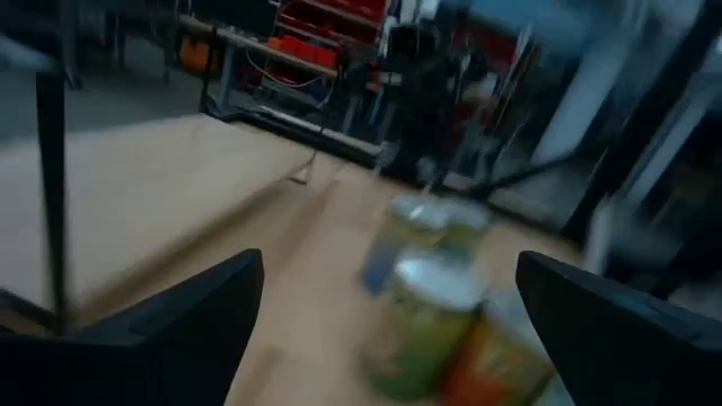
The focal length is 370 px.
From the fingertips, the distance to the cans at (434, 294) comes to 5.9 inches.
